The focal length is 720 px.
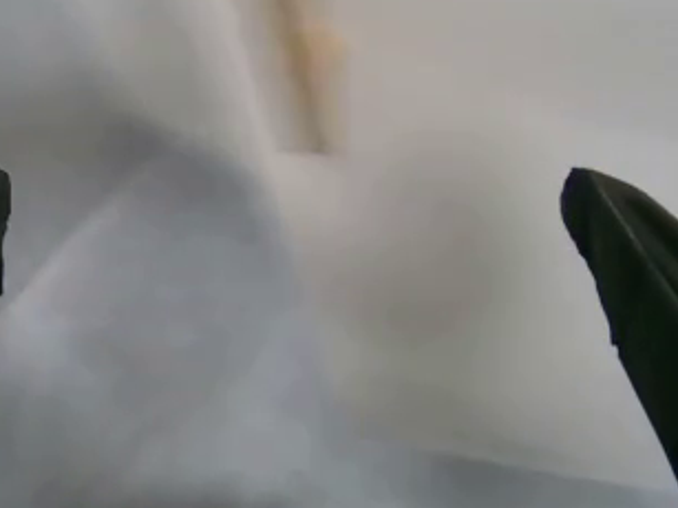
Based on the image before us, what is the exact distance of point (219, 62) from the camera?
2.199 feet

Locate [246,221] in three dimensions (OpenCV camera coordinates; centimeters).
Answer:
(-12.5, -4.4, 96.7)

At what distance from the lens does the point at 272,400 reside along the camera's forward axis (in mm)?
837

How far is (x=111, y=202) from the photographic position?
0.991 m

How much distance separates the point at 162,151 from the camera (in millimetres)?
1028

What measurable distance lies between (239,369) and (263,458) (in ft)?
0.357

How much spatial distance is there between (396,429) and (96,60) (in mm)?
558

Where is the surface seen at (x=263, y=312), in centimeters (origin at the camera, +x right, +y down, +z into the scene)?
(-9.4, 7.1, 89.6)

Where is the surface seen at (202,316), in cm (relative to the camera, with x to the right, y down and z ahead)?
(-17.3, 7.9, 90.4)

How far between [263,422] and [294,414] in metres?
0.036

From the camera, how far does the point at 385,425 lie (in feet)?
2.632

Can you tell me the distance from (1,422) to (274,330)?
14.21 inches

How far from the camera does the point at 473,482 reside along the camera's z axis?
0.767 metres

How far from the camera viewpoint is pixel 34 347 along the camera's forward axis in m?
0.916

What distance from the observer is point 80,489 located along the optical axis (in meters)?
0.811

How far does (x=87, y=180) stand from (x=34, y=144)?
0.352 ft

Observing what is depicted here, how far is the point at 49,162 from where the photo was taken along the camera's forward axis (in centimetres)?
87.4

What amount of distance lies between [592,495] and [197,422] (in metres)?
0.413

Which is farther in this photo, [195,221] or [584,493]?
[195,221]
